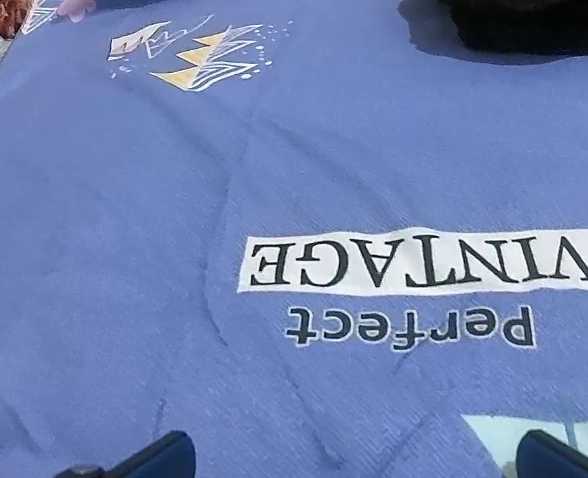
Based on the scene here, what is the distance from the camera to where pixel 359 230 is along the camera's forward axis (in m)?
0.235

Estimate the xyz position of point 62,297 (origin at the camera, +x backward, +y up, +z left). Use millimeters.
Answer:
(-254, -27, 124)

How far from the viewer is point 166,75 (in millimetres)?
392

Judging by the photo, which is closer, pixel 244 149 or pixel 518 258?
pixel 518 258

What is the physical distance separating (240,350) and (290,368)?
0.94 inches

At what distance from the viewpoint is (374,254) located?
22.4 cm

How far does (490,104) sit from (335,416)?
212 millimetres

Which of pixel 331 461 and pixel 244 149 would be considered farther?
pixel 244 149

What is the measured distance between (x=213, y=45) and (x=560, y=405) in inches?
15.34

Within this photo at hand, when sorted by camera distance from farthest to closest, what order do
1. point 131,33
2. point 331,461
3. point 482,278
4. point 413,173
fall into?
point 131,33
point 413,173
point 482,278
point 331,461

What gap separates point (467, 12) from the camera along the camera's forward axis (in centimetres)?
31.4

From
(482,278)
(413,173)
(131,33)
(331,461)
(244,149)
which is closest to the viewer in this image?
(331,461)

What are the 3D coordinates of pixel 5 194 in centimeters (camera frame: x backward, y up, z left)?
(-35.4, 4.1, 22.6)

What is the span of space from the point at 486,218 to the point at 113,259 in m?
0.189

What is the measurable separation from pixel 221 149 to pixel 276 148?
0.035 metres

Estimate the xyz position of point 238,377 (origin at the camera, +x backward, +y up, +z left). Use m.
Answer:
(-0.195, -0.054, 0.023)

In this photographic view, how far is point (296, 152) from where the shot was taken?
0.286 meters

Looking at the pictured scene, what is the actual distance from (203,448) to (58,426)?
0.075 m

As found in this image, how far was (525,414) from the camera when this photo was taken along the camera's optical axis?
0.156m

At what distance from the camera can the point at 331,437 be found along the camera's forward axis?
169 millimetres

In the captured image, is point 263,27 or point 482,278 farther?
point 263,27

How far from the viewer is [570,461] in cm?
9.6

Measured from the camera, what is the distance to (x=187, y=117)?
33.5cm
